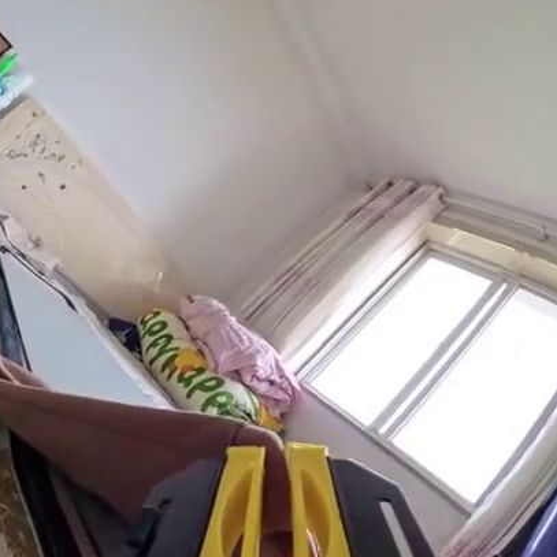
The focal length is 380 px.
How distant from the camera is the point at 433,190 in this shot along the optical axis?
3.521 metres

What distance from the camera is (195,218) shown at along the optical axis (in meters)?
3.344

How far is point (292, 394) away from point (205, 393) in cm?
68.6

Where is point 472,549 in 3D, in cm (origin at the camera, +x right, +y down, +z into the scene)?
(94.3, 116.1, 132.3)

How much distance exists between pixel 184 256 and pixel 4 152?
166.7 cm

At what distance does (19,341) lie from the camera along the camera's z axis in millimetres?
650

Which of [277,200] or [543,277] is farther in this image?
[277,200]

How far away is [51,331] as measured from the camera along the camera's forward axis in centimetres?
93.7

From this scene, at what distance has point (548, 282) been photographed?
2832 mm

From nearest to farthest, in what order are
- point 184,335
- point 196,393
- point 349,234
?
point 196,393 → point 184,335 → point 349,234

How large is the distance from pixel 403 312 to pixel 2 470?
3.248 m

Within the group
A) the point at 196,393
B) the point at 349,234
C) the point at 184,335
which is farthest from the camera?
the point at 349,234

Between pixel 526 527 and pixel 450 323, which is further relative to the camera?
pixel 450 323

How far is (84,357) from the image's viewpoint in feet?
3.226

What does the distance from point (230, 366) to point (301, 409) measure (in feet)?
2.197

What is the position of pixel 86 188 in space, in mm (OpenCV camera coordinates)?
(-1359, -752, 2711)

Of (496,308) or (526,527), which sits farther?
(496,308)

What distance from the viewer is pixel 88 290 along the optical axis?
278.6 centimetres

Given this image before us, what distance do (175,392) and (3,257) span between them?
1.188 m

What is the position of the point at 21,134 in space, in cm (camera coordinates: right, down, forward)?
(-167.2, -113.9, 232.1)

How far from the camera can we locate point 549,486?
1.404 m

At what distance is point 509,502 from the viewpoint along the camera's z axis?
143.0cm

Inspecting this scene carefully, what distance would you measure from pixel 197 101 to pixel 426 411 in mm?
2956
